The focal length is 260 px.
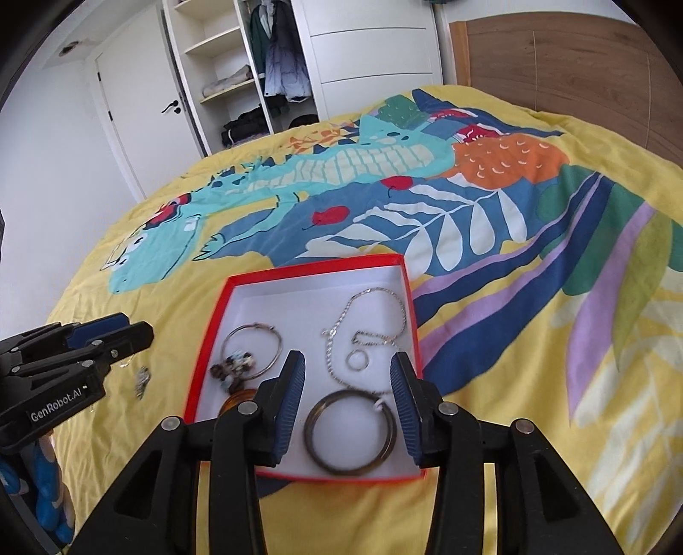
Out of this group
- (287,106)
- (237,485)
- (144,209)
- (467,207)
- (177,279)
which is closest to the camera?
(237,485)

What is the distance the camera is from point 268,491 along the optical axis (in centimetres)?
16.0

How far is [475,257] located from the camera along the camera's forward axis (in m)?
0.276

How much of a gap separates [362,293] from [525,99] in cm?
96.9

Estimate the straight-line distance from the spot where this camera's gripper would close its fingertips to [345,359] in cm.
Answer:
11.2

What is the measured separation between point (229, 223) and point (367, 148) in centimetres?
38.9

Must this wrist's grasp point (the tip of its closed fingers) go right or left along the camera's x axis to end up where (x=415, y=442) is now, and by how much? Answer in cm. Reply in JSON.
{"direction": "right", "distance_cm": 2.0}

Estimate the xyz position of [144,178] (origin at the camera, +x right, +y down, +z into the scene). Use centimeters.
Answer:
(-180.1, -100.1, 164.7)

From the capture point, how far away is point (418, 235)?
0.330 metres

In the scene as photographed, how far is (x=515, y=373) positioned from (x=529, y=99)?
3.181ft

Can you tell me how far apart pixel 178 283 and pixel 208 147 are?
49.88 inches

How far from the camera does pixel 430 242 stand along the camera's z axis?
313 mm

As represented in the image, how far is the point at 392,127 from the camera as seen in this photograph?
28.38 inches

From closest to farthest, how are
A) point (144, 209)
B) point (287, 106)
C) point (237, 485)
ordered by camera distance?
point (237, 485) → point (144, 209) → point (287, 106)

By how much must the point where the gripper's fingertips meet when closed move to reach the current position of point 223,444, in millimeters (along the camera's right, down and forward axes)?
(-35, 5, -72)

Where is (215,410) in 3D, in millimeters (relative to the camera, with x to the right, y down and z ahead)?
(-132, 118, 219)

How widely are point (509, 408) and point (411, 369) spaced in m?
0.128

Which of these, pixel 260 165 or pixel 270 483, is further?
pixel 260 165

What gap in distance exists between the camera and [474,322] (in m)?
0.219

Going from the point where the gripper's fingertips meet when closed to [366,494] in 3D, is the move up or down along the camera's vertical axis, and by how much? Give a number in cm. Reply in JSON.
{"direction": "down", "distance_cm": 11.4}

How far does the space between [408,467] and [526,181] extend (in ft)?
1.330

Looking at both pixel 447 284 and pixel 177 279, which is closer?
pixel 447 284

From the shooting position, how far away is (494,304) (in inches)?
8.94

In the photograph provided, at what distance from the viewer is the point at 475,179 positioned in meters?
0.386

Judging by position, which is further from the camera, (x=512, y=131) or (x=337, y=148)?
(x=337, y=148)

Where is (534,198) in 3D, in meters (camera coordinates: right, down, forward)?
(0.269, -0.133, 0.292)

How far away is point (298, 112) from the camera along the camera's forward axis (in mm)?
1539
